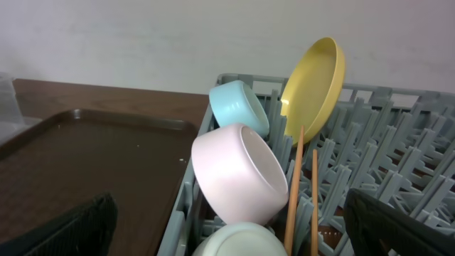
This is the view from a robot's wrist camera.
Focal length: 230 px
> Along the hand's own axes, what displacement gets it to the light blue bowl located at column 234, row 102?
Right 1.2 cm, down 3.1 cm and forward 23.6 cm.
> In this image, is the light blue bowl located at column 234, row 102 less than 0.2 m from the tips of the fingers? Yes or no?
No.
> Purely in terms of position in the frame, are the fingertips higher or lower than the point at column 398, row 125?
Lower.
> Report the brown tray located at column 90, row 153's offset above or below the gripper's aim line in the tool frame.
Down 12.6 cm.
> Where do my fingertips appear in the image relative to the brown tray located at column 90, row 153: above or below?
Below.
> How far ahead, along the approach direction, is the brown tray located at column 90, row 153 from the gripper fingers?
About 25.3 cm.
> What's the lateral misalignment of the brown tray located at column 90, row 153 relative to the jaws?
Left 22.4 cm.
